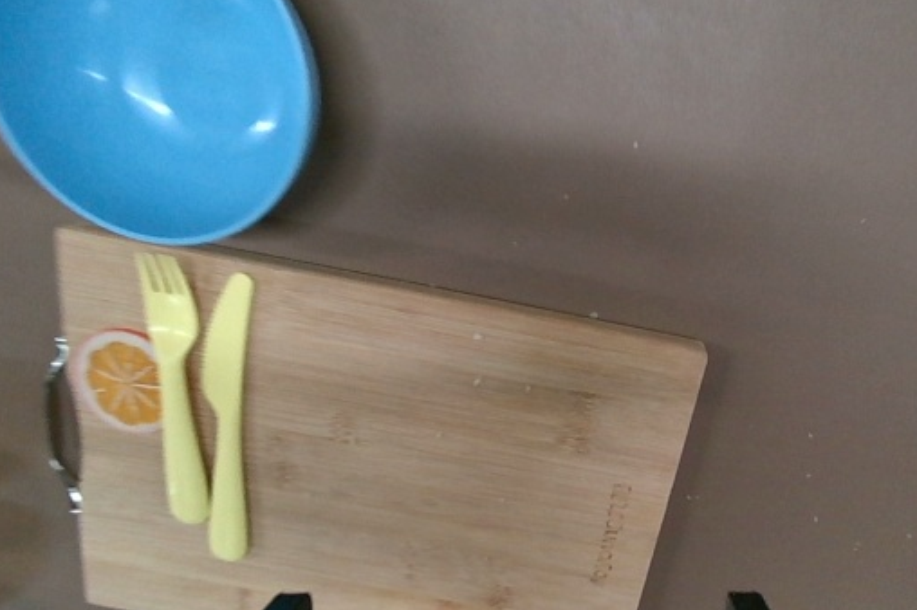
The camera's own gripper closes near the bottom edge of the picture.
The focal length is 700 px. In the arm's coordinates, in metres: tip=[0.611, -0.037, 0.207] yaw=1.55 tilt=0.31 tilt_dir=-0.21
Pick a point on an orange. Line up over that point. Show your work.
Orange: pixel (116, 370)
Where the gripper would land: (566, 317)
Offset right in the image: about -0.235 m
Offset up in the image: about -0.027 m
Image right, in the arm's axes = (cos(yaw), sin(yaw)) = (cos(1.55), sin(1.55)) = (0.021, 1.000)
Image up, in the arm's axes = (-sin(yaw), cos(yaw)) = (-1.000, 0.021)
Move = offset right * image right + offset up * image up = -0.235 * (0.021, 1.000) + (-0.027) * (-1.000, 0.021) = (0.022, -0.236) m
Target = tip + move = (0.611, -0.037) + (0.022, -0.236) = (0.633, -0.273) m
Length of the move = sqrt(0.022^2 + (-0.236)^2) = 0.237 m
Lined up before moving (within 0.02 m)? 0.237 >= 0.02, so no
